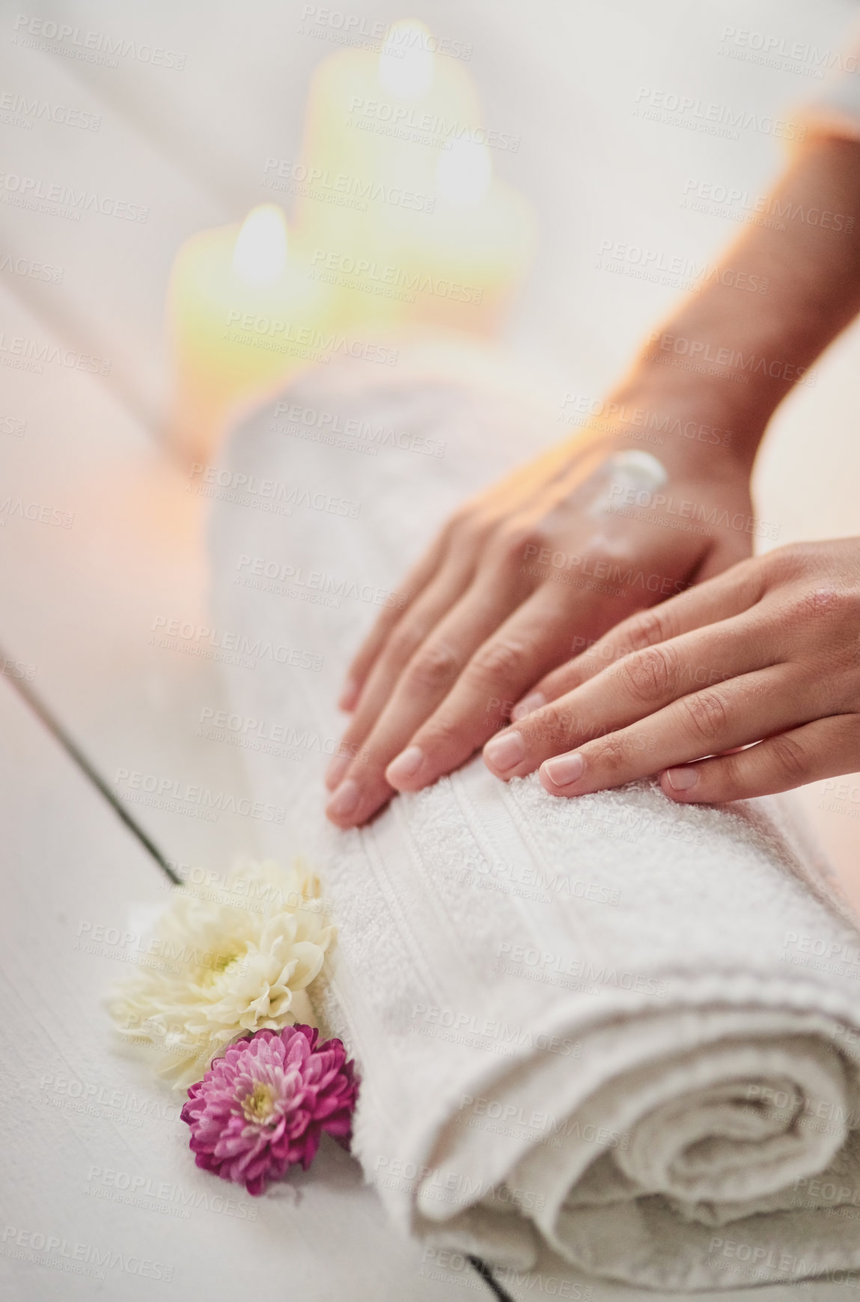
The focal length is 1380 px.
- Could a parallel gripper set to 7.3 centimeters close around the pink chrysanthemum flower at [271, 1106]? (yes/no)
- Yes
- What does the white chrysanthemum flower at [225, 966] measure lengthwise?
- Approximately 6.6 centimeters
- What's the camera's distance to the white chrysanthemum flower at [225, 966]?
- Approximately 39.1 centimeters
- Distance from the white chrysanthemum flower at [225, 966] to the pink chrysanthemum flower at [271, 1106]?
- Approximately 4.7 centimeters
